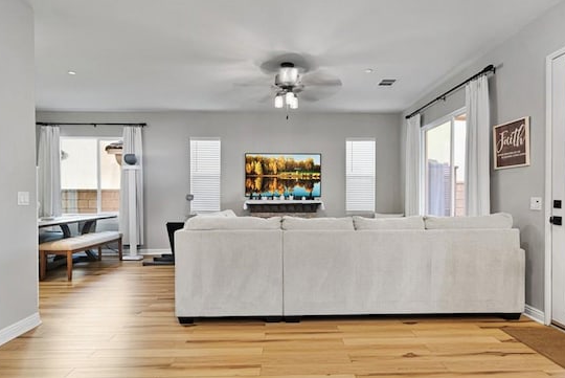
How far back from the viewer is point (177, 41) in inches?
142

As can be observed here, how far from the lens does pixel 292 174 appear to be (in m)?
6.76

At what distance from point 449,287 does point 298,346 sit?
1.49 meters

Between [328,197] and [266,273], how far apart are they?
4043mm

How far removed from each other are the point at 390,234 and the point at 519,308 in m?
1.33

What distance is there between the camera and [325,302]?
9.80 feet

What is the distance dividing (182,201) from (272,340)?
460cm

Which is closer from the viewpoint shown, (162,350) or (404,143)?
(162,350)

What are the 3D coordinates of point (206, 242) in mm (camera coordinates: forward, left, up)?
(2978, 666, -471)

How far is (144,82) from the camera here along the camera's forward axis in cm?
492

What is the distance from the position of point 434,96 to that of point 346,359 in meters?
4.41

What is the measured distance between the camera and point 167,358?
92.0 inches

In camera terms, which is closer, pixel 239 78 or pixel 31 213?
pixel 31 213

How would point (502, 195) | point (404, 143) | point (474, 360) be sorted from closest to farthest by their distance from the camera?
1. point (474, 360)
2. point (502, 195)
3. point (404, 143)

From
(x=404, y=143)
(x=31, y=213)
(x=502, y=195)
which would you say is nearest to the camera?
(x=31, y=213)

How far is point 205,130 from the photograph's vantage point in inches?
265

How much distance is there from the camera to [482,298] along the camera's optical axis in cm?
302

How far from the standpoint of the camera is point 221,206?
22.0 ft

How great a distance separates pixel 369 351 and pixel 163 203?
5301mm

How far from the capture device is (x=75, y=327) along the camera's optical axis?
2.93 m

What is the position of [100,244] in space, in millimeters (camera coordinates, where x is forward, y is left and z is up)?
(5504, 2938, -902)

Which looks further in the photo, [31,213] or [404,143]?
[404,143]

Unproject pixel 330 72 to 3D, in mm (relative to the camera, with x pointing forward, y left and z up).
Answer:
(4519, -631, 1531)
